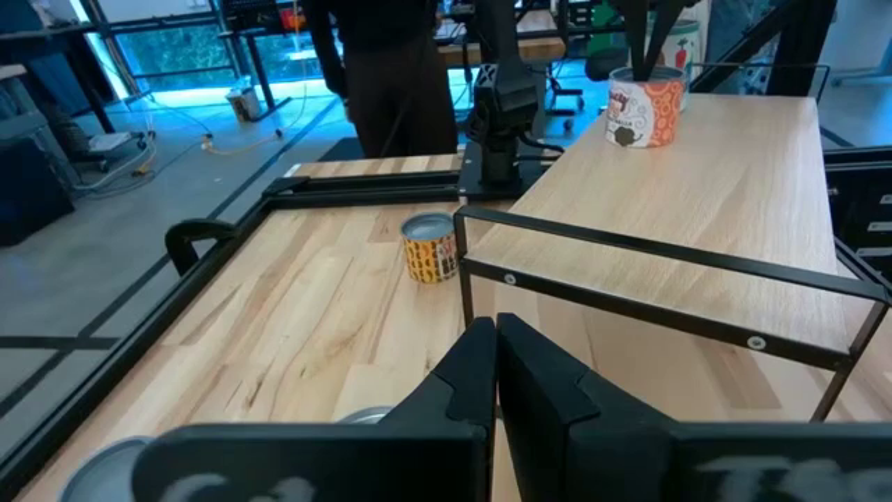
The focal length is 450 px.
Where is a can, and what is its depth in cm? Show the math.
Pixel: (428, 230)
Edge pixels: (425, 214), (436, 281)
Apparent span = √((436 − 425)² + (281 − 214)²) = 68 px
Actual span ≈ 7.9 cm
Distance from the camera = focal length × actual span / apparent span = 450 × 7.9 / 68 = 52.3 cm
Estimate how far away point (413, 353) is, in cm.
42.3
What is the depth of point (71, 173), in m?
2.904
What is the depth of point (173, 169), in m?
3.175
